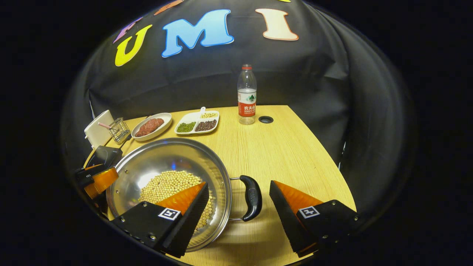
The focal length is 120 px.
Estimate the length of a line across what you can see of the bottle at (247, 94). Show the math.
Real size ≈ 5.8 cm
Edges: (237, 94), (256, 94)
Size in the image = 256 - 237 = 19 px
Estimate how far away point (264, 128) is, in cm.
38.0
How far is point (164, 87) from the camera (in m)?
0.478
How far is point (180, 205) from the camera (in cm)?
8.2
